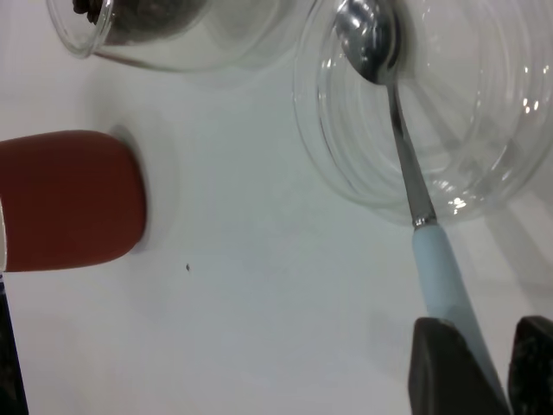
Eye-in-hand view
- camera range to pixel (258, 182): 252 mm
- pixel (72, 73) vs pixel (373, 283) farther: pixel (72, 73)
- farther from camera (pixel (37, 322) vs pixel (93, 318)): pixel (37, 322)
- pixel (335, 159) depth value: 208 mm
